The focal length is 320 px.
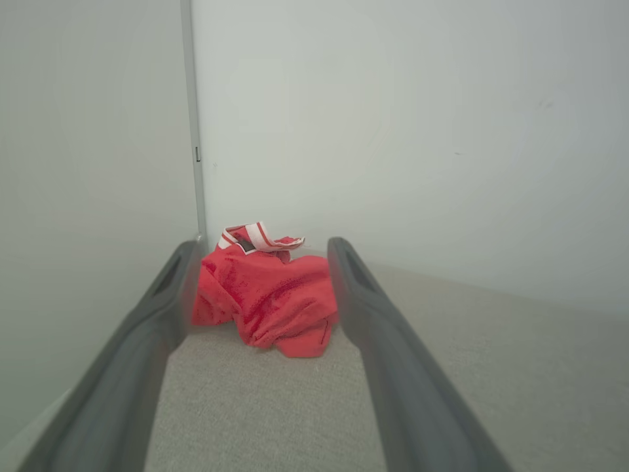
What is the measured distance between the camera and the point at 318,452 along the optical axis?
0.24 meters

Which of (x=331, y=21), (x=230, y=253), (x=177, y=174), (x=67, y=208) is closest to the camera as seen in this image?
(x=230, y=253)

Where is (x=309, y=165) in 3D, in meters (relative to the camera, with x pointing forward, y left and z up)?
(0.678, 0.011, 0.149)

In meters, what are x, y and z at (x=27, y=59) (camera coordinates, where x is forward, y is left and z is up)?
(0.369, 0.382, 0.237)

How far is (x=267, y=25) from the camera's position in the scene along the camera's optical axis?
59.3 centimetres

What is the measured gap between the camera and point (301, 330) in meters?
0.33

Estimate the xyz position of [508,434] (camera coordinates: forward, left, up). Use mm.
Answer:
(258, -148, -153)

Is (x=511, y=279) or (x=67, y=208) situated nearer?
(x=67, y=208)

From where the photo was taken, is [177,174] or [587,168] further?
[177,174]

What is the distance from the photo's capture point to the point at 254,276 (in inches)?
12.41

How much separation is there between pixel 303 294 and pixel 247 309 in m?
0.06

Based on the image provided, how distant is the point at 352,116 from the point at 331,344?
442 millimetres

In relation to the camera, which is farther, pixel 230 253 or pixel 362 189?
pixel 362 189

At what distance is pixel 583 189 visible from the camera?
1.790 feet

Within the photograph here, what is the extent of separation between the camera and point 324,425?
0.26 metres

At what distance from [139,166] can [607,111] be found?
2.578 feet

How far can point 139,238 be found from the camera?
627mm

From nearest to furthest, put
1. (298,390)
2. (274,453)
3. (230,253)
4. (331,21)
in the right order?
1. (274,453)
2. (298,390)
3. (230,253)
4. (331,21)

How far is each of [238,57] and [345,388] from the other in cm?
63.7

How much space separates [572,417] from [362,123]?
0.51m

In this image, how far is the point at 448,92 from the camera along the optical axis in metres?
0.55

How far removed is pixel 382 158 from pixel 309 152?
0.15 m

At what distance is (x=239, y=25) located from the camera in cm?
60.8
